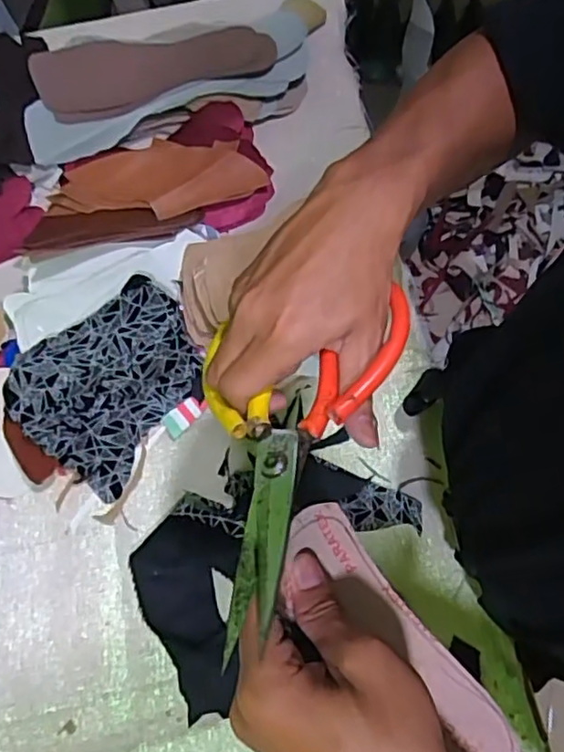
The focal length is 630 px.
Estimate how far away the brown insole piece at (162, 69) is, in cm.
69.7
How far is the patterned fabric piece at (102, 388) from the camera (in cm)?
59.1
